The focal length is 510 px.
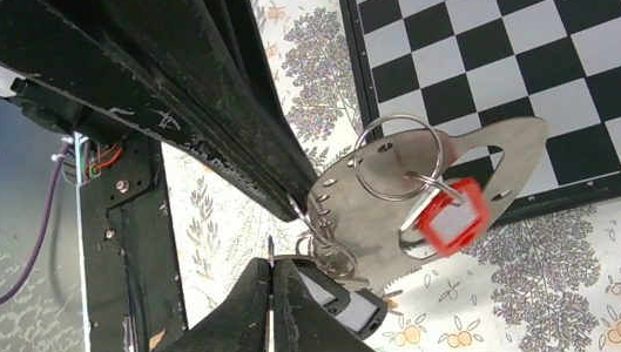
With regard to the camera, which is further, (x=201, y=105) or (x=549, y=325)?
(x=549, y=325)

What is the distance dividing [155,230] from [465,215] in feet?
1.36

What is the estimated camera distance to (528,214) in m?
0.35

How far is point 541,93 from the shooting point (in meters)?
0.37

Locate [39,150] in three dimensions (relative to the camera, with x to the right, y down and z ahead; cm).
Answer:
(-35.8, -3.4, 64.7)

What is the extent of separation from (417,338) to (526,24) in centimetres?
24.7

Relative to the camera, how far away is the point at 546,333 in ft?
1.11

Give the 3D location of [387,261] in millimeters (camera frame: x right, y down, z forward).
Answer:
(24, 27, 162)

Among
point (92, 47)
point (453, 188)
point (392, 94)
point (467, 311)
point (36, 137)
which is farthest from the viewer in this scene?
point (36, 137)

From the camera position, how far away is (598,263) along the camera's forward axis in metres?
0.34

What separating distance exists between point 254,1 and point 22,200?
1.263 feet

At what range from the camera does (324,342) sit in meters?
0.08

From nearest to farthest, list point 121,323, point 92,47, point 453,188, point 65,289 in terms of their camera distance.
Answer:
point 92,47 < point 453,188 < point 121,323 < point 65,289

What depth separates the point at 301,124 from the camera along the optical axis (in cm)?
48.0

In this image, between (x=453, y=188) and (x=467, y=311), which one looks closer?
(x=453, y=188)

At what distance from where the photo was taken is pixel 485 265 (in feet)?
1.21

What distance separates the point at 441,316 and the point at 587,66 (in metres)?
0.20

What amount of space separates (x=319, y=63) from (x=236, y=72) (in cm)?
38.0

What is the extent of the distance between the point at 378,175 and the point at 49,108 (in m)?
0.42

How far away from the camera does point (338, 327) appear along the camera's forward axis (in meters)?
0.09

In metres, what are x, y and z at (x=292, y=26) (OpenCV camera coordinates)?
(-0.019, -0.151, 0.524)

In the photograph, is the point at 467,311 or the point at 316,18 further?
the point at 316,18

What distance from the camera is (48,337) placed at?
52.8 cm
